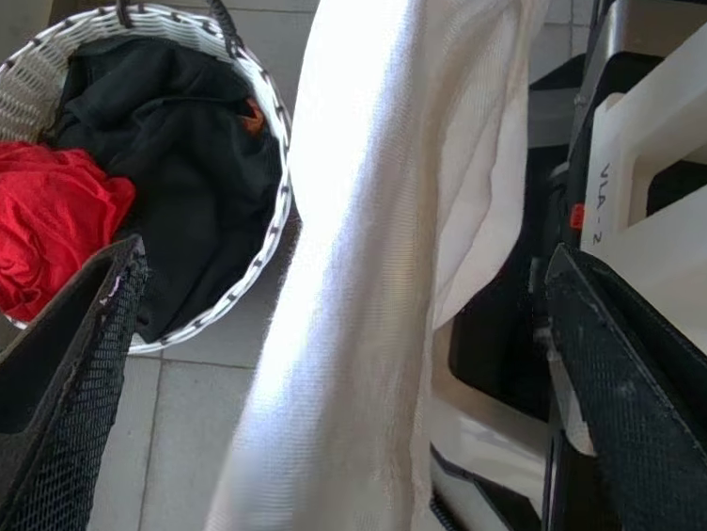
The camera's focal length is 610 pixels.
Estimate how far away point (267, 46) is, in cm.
102.1
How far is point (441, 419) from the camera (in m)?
0.69
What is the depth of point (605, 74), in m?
0.50
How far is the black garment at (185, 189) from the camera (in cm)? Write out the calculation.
Actual size ≈ 31.2 cm
Edge pixels: (115, 37), (230, 286)
Size in pixels = √((230 − 115)² + (286 − 37)²) = 274 px
Distance from the camera = focal length × actual size / size in pixels = 610 × 31.2 / 274 = 69.5 cm
